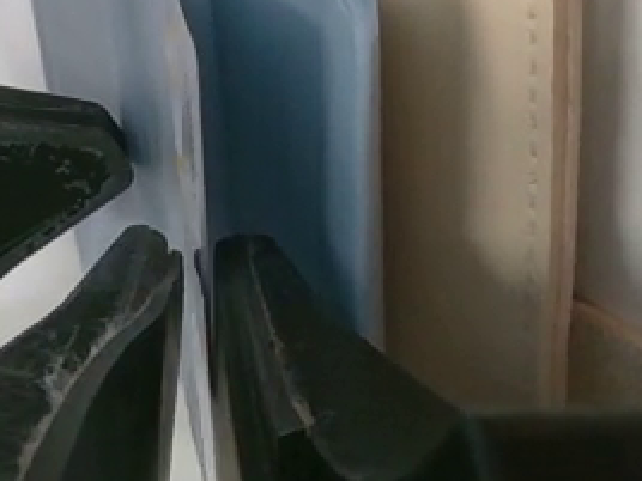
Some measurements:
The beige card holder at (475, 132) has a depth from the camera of 11.9 centimeters.
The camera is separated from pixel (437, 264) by 13.3 centimeters.
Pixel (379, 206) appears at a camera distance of 13.0 centimeters.
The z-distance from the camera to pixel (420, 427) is 8.0 centimeters.
